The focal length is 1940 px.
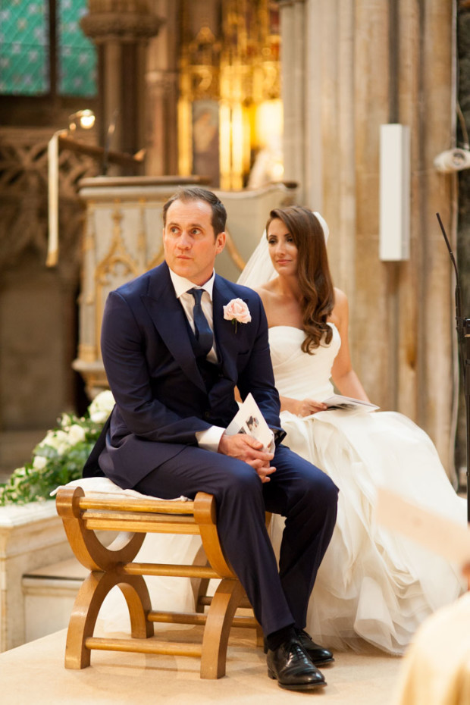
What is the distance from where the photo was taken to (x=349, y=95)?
41.3ft

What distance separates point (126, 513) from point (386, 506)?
3572 mm

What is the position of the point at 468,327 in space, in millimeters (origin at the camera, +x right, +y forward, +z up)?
(856, 7117, 93)

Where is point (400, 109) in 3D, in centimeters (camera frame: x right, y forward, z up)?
(104, 1223, 153)

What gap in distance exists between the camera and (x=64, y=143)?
16.3 m

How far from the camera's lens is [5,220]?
25.5 meters

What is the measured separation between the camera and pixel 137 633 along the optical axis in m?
6.99

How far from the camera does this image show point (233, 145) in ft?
79.8

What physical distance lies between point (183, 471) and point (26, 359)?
21.5 m

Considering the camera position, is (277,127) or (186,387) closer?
(186,387)

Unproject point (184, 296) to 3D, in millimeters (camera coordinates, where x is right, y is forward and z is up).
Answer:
(-174, 6727, 195)

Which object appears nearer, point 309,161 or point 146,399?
point 146,399

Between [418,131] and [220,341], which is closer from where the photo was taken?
[220,341]

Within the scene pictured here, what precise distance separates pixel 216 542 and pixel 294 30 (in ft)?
36.1

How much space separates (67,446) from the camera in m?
10.2

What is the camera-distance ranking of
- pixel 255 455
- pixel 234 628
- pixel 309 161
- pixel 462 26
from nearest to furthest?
pixel 255 455 < pixel 234 628 < pixel 462 26 < pixel 309 161

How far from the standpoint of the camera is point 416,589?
6.94m

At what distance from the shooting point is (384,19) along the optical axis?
477 inches

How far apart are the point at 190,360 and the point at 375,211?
605 cm

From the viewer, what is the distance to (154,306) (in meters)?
6.60

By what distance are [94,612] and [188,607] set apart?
1.26 metres

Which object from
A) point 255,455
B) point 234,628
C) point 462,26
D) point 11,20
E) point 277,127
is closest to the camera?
point 255,455

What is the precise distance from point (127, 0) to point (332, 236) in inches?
439
